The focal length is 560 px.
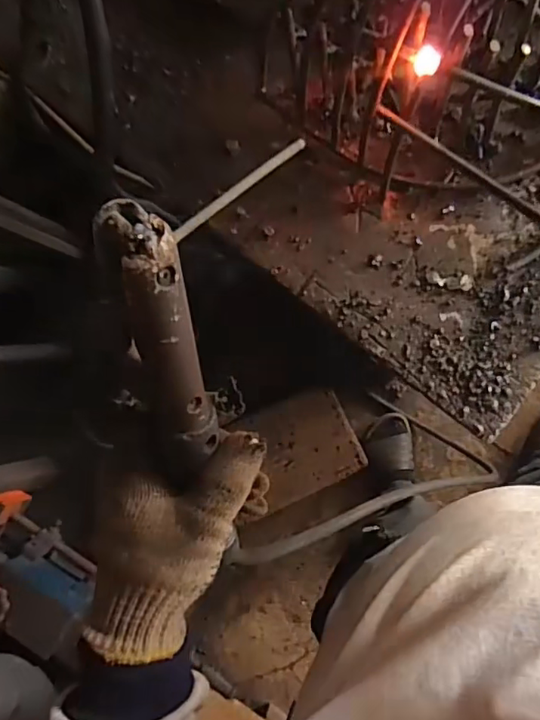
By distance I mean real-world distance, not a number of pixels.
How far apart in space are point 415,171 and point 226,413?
20.1 centimetres

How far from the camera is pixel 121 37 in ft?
1.314

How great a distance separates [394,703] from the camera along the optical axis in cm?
21.8

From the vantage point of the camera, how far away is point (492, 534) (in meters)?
0.282

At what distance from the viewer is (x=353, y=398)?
1212 mm

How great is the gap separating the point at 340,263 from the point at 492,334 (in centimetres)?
10.8

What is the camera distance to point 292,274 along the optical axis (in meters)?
0.371

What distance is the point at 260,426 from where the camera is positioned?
1128mm

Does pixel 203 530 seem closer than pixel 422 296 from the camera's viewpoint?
Yes

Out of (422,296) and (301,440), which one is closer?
(422,296)

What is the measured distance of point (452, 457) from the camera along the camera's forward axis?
1.206 metres

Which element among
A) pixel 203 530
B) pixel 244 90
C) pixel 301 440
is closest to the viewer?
pixel 203 530

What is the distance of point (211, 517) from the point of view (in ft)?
0.964

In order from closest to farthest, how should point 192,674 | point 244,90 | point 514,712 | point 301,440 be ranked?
point 514,712
point 192,674
point 244,90
point 301,440

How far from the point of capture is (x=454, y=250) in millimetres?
360

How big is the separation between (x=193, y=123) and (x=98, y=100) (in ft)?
0.195

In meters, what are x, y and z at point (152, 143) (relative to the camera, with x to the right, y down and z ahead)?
(-0.076, -0.142, 0.391)

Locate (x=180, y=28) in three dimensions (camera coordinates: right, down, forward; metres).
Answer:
(-0.057, -0.218, 0.396)

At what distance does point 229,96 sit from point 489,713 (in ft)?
1.259

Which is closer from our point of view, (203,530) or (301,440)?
(203,530)

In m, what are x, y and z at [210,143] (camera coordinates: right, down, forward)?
(-0.038, -0.142, 0.388)

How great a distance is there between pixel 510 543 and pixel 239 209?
26.1cm

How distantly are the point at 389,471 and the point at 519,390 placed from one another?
0.886 meters
